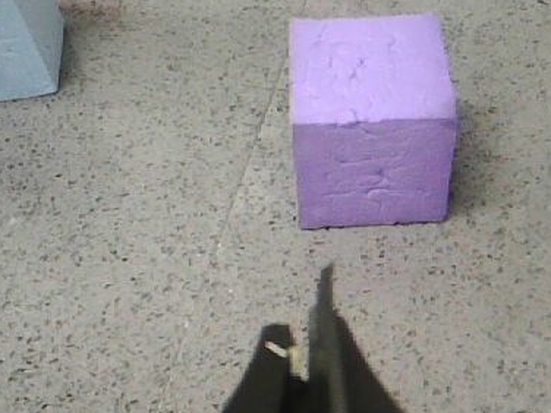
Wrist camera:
Which would the camera see as farther away: the spot at pixel x=321, y=109 or the spot at pixel x=277, y=353?
A) the spot at pixel x=277, y=353
B) the spot at pixel x=321, y=109
=> B
Which has the lower depth value, the spot at pixel x=248, y=283 or the spot at pixel x=249, y=0?
A) the spot at pixel x=249, y=0
B) the spot at pixel x=248, y=283
=> B
How far back from the lens is the spot at pixel x=252, y=189?
A) 192mm
B) 307mm
=> B
